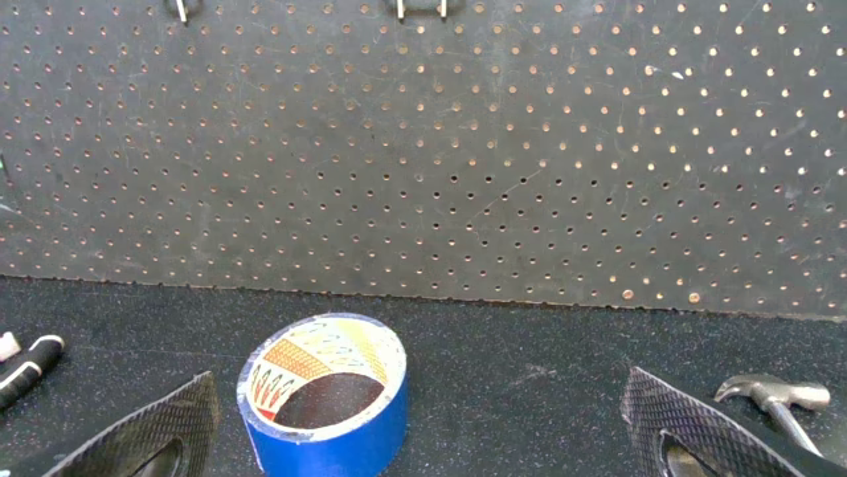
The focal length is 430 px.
> How far left or right should I steer the arm to line up with the pegboard at 531,158?
A: 2.9in left B: 2.9in right
B: 2.9in right
> Give the lateral move that would center the gripper on the blue tape roll at 324,395.
A: 2.6in right B: 2.6in left
B: 2.6in left
> From where this photo was taken, how far away is the blue tape roll at 324,395?
A: 50.9in B: 23.7in C: 11.0in D: 5.1in
C: 11.0in
> left or right for the hammer at 776,395
A: right B: left
A: right
> How far must the jaws travel forward to reach the level of the hammer at 776,395?
A: 2.1in B: 4.4in
B: 4.4in
> Along the tool's pointing axis, how far past the tip is the pegboard at 531,158?
A: 9.1in B: 4.5in
A: 9.1in
